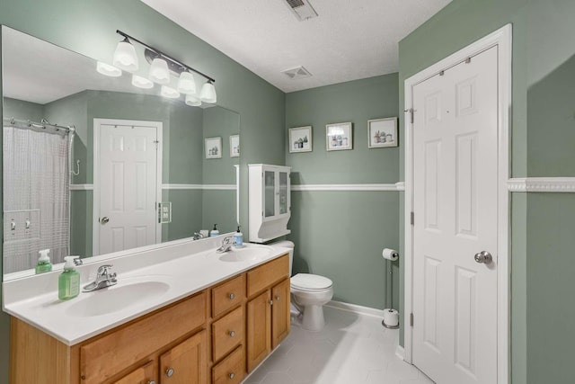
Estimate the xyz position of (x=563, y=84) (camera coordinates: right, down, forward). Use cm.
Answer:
(123, -47, 117)

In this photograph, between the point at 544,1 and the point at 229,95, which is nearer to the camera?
the point at 544,1

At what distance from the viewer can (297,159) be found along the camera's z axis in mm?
3176

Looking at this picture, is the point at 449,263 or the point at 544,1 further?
the point at 449,263

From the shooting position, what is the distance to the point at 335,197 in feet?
9.72

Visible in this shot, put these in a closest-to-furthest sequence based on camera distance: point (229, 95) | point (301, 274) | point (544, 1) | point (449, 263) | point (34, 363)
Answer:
point (34, 363) → point (544, 1) → point (449, 263) → point (229, 95) → point (301, 274)

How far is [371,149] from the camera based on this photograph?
2.78 metres

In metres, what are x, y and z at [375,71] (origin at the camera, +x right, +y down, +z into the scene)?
(0.88, -1.21, 2.65)

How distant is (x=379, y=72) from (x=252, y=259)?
2203 millimetres

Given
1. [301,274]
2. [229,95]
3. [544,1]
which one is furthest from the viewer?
[301,274]

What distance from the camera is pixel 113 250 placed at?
152cm

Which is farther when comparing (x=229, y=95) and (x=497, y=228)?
(x=229, y=95)

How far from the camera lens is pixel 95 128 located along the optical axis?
146cm

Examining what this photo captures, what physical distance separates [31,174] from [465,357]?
254 centimetres

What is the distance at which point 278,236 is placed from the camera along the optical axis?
284 centimetres

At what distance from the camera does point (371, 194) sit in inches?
109

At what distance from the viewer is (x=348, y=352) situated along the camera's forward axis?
219 centimetres

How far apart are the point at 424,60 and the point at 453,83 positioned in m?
0.34

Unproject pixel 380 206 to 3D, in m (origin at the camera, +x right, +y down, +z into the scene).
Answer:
(0.97, 0.15, 2.74)

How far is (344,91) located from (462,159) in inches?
64.8

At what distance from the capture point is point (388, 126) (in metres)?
2.68

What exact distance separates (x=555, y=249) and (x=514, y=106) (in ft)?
2.33

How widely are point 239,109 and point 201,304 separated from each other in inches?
68.4
